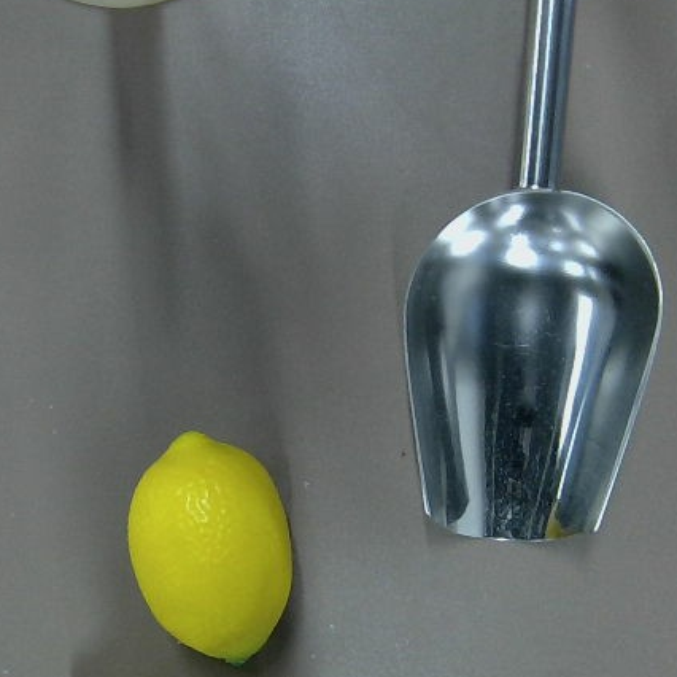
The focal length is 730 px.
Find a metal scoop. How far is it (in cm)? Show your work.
Position in the image: (534, 293)
Endpoints: (423, 258), (652, 258)
Apparent size = 652 - 423 = 229 px
True size: about 8.6 cm
Distance from the camera = focal length * true size / apparent size = 730 * 8.6 / 229 = 27.4 cm
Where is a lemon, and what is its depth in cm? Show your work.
Position in the image: (207, 520)
Endpoints: (174, 636), (248, 453)
Apparent size = sqrt((248 - 174)^2 + (636 - 453)^2) = 197 px
True size: about 7.7 cm
Distance from the camera = focal length * true size / apparent size = 730 * 7.7 / 197 = 28.5 cm
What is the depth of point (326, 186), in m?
0.342
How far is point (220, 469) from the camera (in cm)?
29.2
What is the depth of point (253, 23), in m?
0.349
